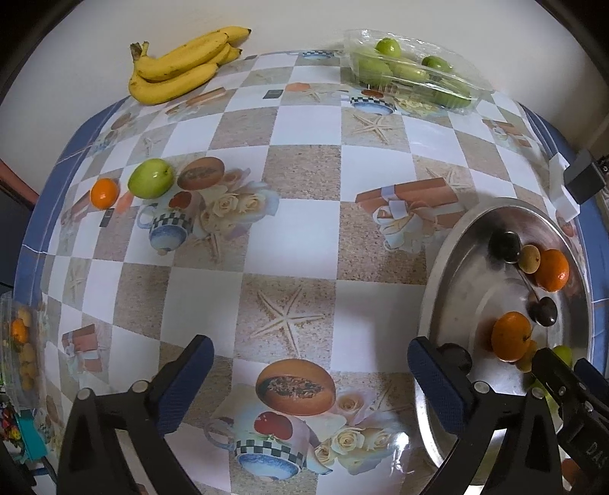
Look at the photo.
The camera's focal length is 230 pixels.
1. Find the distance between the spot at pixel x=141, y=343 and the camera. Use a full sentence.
The spot at pixel x=141, y=343 appears at a camera distance of 15.5 cm.
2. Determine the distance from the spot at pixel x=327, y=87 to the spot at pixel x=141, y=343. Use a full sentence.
The spot at pixel x=327, y=87 and the spot at pixel x=141, y=343 are 33.8 cm apart.
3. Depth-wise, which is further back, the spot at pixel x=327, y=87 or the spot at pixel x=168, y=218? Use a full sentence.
Comparing the spot at pixel x=168, y=218 and the spot at pixel x=327, y=87, the more distant object is the spot at pixel x=327, y=87.
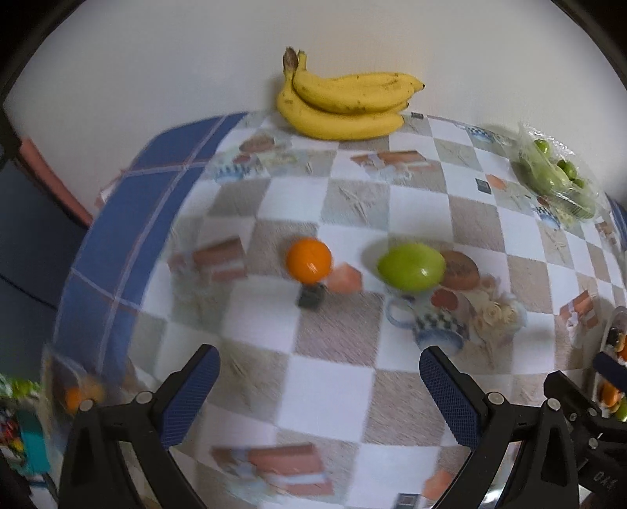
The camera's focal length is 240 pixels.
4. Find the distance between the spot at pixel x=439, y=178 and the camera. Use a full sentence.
The spot at pixel x=439, y=178 appears at a camera distance of 24.3 cm.
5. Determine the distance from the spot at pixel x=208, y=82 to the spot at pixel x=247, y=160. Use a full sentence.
The spot at pixel x=208, y=82 and the spot at pixel x=247, y=160 are 23.8 cm apart.
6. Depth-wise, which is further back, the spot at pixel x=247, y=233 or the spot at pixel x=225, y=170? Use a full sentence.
Comparing the spot at pixel x=225, y=170 and the spot at pixel x=247, y=233, the more distant object is the spot at pixel x=225, y=170.
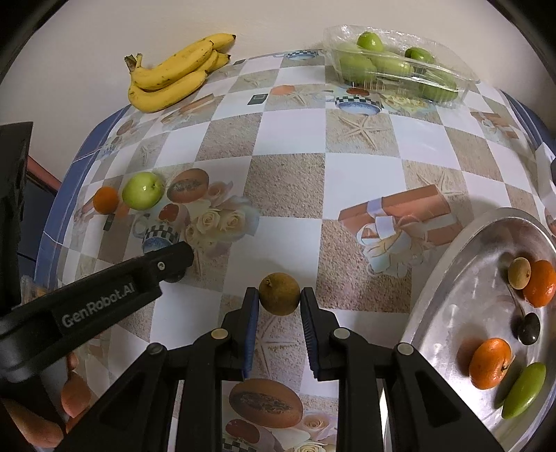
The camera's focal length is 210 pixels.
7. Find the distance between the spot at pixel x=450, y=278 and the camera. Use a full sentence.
The spot at pixel x=450, y=278 appears at a camera distance of 10.0 cm.
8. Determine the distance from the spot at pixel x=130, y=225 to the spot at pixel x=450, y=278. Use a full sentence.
The spot at pixel x=130, y=225 and the spot at pixel x=450, y=278 are 29.8 cm apart.
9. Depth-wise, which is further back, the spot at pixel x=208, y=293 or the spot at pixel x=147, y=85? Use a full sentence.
Comparing the spot at pixel x=147, y=85 and the spot at pixel x=208, y=293, the more distant object is the spot at pixel x=147, y=85.
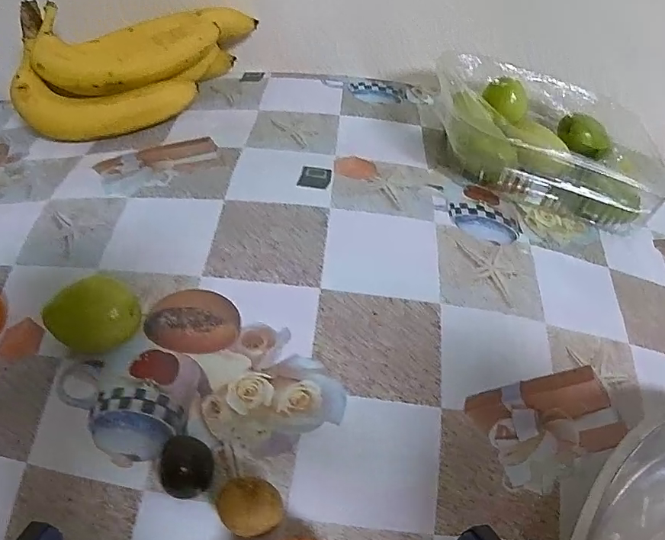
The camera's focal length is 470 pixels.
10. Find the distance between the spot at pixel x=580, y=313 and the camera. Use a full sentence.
The spot at pixel x=580, y=313 appears at a camera distance of 26.9 cm.
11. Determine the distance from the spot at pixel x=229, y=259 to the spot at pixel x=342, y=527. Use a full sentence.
The spot at pixel x=229, y=259 and the spot at pixel x=342, y=527 are 16.1 cm apart.
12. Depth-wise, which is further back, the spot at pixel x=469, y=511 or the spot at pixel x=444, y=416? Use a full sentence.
Comparing the spot at pixel x=444, y=416 and the spot at pixel x=469, y=511, the more distant object is the spot at pixel x=444, y=416.
